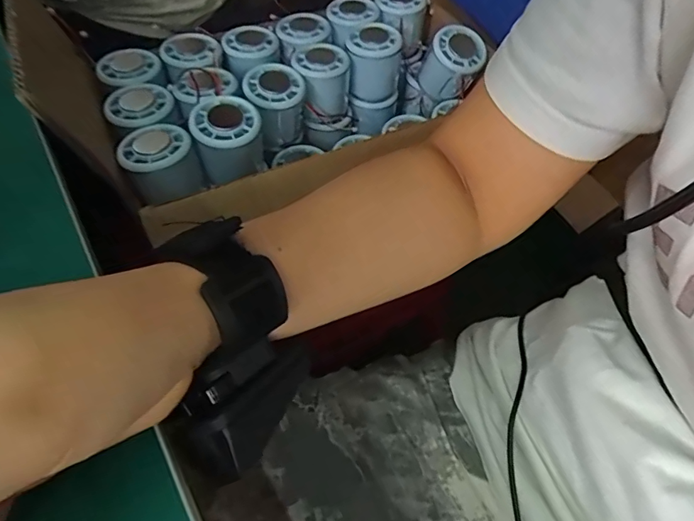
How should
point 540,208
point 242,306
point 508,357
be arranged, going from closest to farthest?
point 242,306 < point 540,208 < point 508,357

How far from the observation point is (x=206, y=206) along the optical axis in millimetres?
376

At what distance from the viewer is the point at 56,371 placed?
128 mm

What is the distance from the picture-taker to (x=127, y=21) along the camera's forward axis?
595 millimetres

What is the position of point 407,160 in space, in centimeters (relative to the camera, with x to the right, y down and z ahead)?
(3.6, -6.1, 28.7)

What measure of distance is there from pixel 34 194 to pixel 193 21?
324mm

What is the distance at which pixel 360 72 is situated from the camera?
0.484 m

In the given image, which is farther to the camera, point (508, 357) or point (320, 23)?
point (320, 23)

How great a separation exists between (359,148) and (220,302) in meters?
0.268

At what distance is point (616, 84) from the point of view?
8.94 inches

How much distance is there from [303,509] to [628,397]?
8.67 inches

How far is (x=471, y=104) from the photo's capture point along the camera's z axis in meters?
0.293

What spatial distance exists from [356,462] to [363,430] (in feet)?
0.075

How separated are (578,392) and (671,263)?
4.07 inches

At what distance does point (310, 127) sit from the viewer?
19.87 inches

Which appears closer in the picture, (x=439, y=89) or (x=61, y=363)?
(x=61, y=363)

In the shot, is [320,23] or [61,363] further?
[320,23]

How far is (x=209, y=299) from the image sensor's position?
0.566ft

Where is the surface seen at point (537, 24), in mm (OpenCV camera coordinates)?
(96, -120, 240)

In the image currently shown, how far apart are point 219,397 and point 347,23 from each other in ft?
1.427

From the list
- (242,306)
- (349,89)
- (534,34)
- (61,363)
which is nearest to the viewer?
(61,363)

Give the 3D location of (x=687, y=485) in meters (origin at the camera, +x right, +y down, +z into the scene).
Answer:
(0.167, 0.110, 0.232)

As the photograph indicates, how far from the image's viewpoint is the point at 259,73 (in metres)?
0.449
